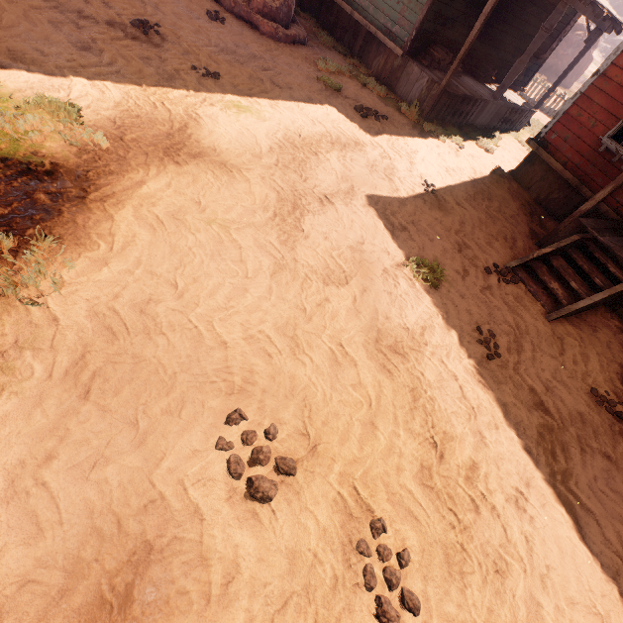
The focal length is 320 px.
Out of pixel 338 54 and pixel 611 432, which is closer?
pixel 611 432

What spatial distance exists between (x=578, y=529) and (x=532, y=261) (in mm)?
4376

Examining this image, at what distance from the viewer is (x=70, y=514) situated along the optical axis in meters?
2.06

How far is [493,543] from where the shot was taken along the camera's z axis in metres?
2.97

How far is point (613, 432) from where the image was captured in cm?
443

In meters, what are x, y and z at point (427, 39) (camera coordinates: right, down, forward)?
(3.40, -7.97, 9.22)

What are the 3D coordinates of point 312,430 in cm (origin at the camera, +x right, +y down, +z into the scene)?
(1, 109, 290)

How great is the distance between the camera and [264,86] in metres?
7.04

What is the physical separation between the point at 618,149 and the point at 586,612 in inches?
345

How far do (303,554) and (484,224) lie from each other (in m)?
6.85

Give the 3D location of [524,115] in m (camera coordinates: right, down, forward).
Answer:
(7.92, -7.29, 11.74)

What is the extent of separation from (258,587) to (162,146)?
5236 mm

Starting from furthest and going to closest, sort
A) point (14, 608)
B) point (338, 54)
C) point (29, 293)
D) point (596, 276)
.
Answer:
point (338, 54) → point (596, 276) → point (29, 293) → point (14, 608)

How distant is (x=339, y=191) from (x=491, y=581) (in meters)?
5.25

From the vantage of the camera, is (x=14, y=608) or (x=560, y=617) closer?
(x=14, y=608)

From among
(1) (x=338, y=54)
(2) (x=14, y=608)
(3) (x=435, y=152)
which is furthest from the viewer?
(1) (x=338, y=54)

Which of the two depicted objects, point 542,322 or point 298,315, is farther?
point 542,322

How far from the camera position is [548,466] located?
12.1ft

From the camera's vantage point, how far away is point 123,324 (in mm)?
2866

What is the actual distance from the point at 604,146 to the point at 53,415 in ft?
35.8

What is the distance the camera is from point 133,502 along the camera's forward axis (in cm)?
220

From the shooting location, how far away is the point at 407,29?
355 inches

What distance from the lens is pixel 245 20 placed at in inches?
356
